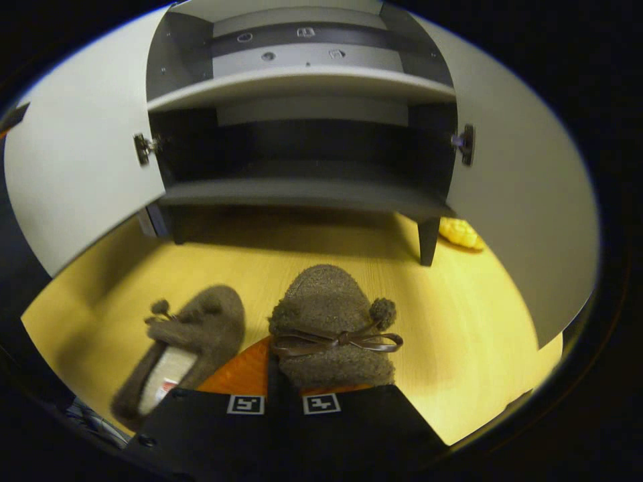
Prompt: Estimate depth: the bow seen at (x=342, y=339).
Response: 0.112 m

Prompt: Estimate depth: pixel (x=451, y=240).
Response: 0.383 m

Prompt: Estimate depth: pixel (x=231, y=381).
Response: 0.075 m

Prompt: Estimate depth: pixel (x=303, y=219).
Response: 0.455 m

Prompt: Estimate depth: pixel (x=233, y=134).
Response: 0.466 m

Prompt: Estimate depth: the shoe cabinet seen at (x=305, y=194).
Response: 0.265 m

